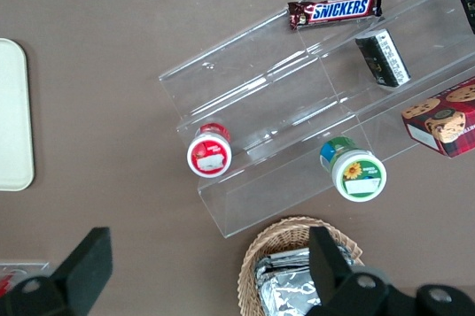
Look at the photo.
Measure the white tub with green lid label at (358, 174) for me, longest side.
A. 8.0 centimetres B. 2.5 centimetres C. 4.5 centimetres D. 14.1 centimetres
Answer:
A
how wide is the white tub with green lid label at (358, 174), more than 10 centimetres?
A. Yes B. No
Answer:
B
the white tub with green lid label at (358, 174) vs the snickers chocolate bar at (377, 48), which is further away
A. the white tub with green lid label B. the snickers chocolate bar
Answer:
B
